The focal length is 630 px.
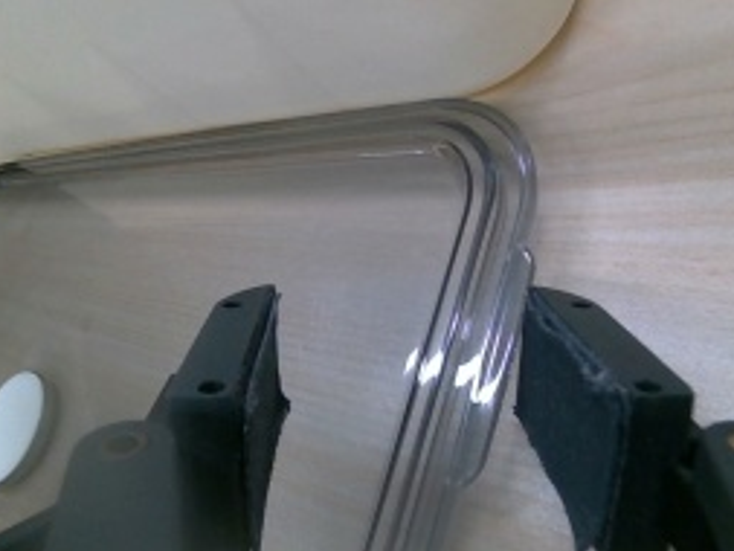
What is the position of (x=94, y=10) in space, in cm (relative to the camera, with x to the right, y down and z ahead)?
(-6.7, -6.5, 15.3)

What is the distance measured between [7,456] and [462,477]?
14.5 centimetres

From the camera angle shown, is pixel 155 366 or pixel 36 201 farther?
pixel 36 201

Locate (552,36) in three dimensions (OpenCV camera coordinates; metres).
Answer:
(0.040, -0.052, 0.141)

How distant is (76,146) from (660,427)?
247 millimetres

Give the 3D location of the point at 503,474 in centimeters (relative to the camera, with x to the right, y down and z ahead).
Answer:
(2.3, 3.4, 10.8)

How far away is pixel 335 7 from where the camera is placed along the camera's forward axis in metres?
0.13

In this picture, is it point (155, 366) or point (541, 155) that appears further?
point (155, 366)

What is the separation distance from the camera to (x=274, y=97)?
0.561 ft

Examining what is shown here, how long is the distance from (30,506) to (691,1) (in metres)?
0.21

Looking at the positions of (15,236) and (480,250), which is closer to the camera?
(480,250)

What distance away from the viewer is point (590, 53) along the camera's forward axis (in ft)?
0.46

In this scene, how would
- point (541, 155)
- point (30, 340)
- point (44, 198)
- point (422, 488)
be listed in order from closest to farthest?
point (422, 488) < point (541, 155) < point (30, 340) < point (44, 198)

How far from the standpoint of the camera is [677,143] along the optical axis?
0.394ft

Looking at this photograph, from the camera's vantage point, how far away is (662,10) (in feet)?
0.44

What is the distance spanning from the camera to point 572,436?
76 mm

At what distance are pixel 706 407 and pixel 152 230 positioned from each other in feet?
0.54

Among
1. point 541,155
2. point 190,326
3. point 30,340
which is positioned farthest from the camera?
point 30,340

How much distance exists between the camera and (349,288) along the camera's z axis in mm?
147

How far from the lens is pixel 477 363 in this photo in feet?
0.40

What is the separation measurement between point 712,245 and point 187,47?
0.13 m

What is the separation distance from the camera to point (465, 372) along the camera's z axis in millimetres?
121

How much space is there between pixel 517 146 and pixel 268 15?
62 millimetres
